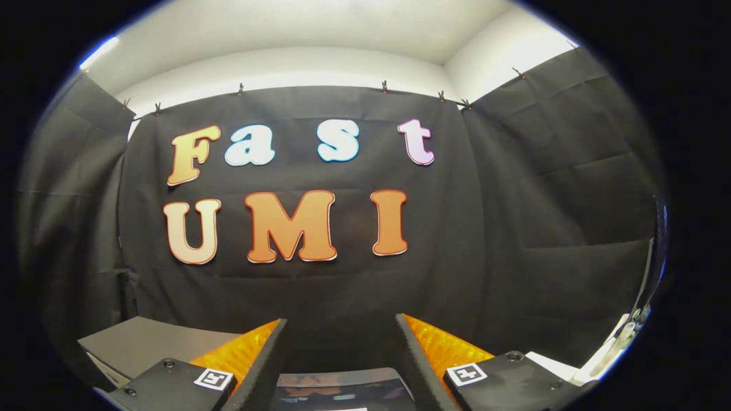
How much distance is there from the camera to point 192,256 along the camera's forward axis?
71.6 cm

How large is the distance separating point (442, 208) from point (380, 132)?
0.52 m

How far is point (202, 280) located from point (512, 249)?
149.0cm

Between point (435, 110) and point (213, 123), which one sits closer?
point (213, 123)

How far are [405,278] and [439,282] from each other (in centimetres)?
19.9

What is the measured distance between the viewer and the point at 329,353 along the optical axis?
0.79 metres

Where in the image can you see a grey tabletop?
[149,342]

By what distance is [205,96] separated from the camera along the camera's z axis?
0.92 m

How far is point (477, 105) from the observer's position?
1180 mm

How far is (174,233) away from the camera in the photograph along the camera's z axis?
0.70 m

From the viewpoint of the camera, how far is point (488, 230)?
1.09 metres

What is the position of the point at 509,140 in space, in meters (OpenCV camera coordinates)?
(0.811, -0.433, 0.993)

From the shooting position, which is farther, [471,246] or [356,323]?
[471,246]

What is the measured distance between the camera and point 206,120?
2.728ft

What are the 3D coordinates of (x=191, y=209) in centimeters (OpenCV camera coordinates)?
(-74.9, 0.1, 74.6)

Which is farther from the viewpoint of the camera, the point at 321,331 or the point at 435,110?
the point at 435,110

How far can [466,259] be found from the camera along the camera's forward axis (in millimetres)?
1040

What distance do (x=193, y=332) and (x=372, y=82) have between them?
1703mm
